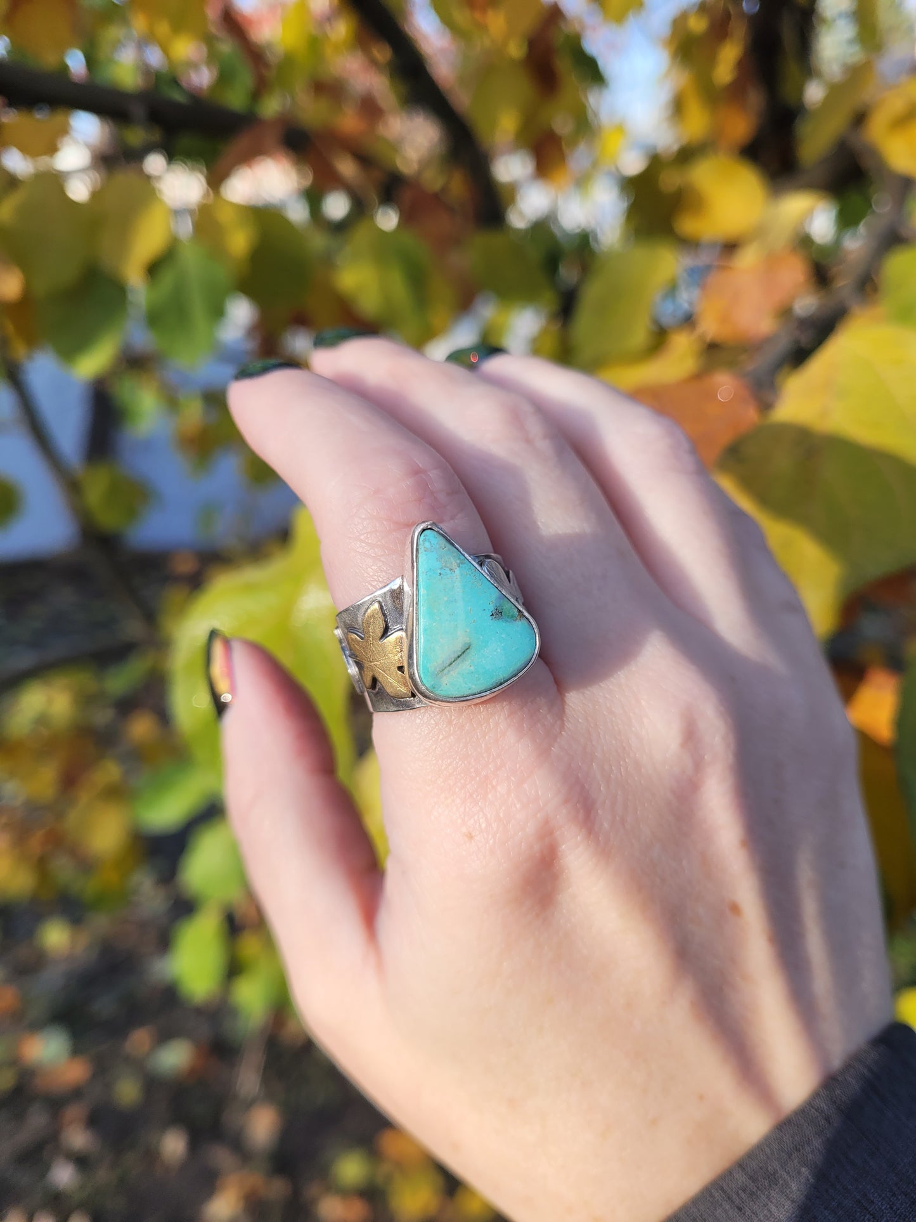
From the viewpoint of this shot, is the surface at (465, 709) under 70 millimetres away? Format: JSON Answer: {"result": false}
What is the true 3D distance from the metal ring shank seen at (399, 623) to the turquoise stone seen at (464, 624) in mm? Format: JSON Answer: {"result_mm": 7}
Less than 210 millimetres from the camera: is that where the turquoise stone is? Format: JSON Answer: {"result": true}
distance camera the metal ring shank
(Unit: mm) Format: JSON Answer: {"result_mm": 105}
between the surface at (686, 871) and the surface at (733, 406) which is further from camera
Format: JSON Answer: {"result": "surface at (733, 406)"}
